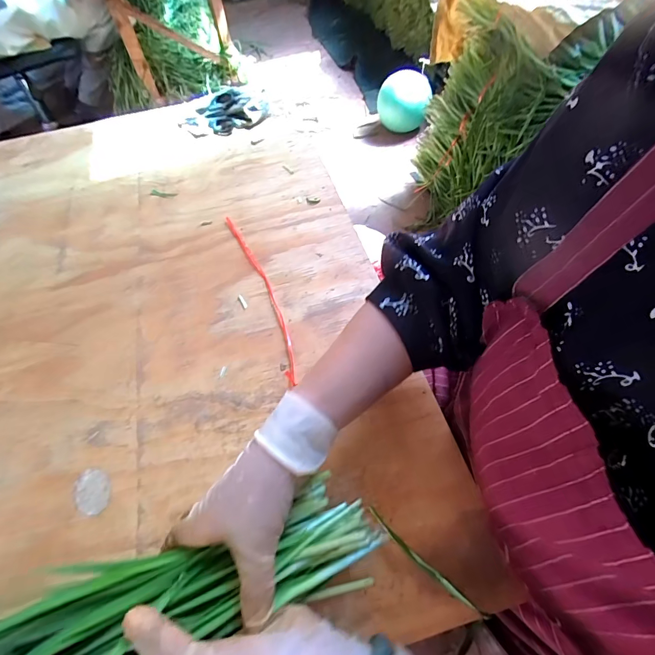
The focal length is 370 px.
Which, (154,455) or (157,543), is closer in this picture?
(157,543)

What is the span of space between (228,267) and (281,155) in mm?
269

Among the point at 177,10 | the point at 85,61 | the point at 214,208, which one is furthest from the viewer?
the point at 177,10

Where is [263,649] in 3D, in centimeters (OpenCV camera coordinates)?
(-3.5, 17.5, 20.3)

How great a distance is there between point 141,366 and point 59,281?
20.8cm

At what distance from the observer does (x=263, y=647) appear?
204mm

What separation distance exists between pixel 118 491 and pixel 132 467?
24mm

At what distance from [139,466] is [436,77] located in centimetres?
205.4

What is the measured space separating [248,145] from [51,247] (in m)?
0.36

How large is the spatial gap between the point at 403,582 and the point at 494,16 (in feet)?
3.65

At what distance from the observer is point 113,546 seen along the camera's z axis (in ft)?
1.09

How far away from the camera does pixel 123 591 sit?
0.25m

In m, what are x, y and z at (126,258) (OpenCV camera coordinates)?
(-0.285, -0.098, 0.530)

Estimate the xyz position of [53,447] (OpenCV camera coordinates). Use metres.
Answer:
(-0.284, 0.124, 0.387)

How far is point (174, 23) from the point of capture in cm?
182.9

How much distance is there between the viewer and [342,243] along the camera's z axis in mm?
527

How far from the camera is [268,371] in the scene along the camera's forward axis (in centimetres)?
41.9

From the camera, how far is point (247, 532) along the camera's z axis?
9.25 inches

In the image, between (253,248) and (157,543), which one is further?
(253,248)

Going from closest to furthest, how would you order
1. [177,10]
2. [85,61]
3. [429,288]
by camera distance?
[429,288], [85,61], [177,10]

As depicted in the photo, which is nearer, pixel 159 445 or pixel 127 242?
pixel 159 445

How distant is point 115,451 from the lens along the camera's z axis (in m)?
0.38

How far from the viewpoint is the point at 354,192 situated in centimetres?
164.6
